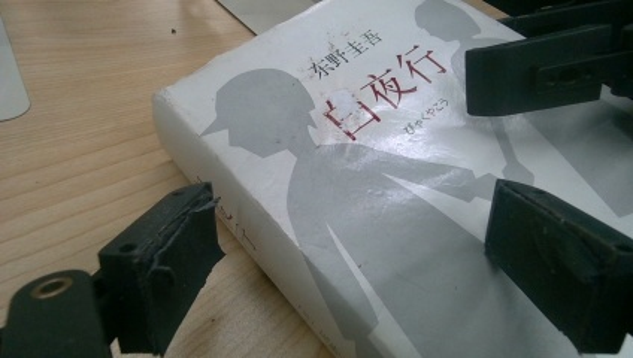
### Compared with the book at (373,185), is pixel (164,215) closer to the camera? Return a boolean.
true

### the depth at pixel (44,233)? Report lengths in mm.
~123 mm

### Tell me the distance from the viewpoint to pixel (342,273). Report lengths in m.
~0.095 m

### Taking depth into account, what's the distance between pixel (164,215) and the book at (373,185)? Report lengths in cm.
~5.8 cm

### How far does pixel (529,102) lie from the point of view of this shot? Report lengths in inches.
~3.9 in

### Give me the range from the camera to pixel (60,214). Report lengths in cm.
~12.9 cm

